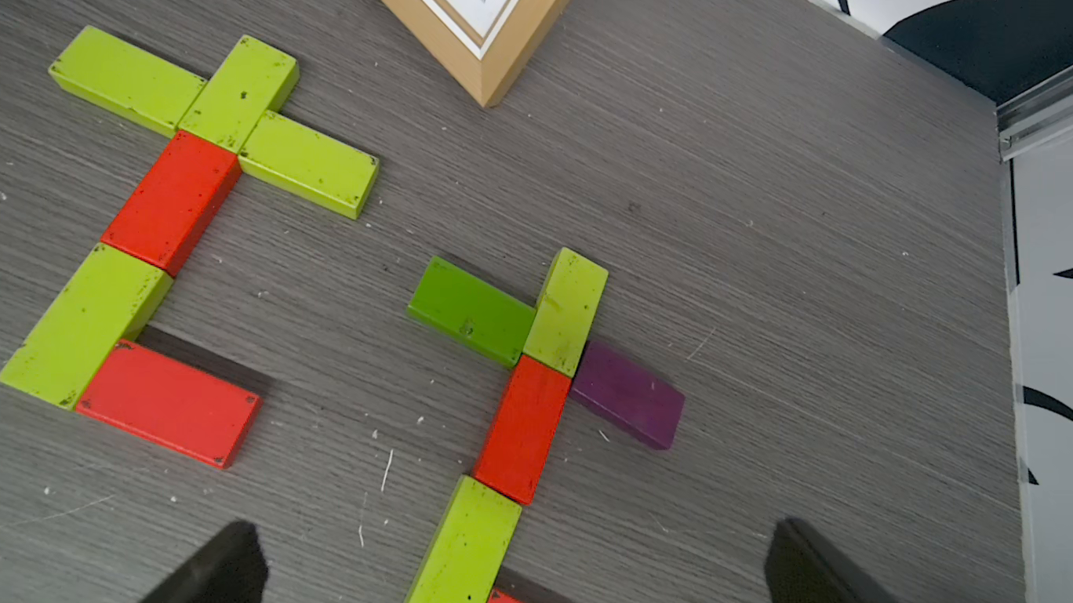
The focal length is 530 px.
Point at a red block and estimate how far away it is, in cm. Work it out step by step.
Pixel: (153, 395)
Endpoints: (96, 373), (244, 434)
Size in the image = √((244 - 96)² + (434 - 373)²) = 160 px
Physical size ≈ 6.2 cm
Depth = focal length × physical size / size in the image = 530 × 6.2 / 160 = 20.5 cm
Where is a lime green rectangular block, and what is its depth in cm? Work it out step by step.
Pixel: (456, 575)
Endpoints: (426, 554), (493, 582)
Size in the image = √((493 - 426)² + (582 - 554)²) = 73 px
Physical size ≈ 3.0 cm
Depth = focal length × physical size / size in the image = 530 × 3.0 / 73 = 21.8 cm
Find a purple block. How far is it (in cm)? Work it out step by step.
Pixel: (618, 389)
Endpoints: (580, 364), (677, 426)
Size in the image = √((677 - 580)² + (426 - 364)²) = 115 px
Physical size ≈ 5.9 cm
Depth = focal length × physical size / size in the image = 530 × 5.9 / 115 = 27.2 cm
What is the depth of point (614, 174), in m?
0.326
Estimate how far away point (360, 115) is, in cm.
29.5
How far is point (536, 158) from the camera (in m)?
0.315
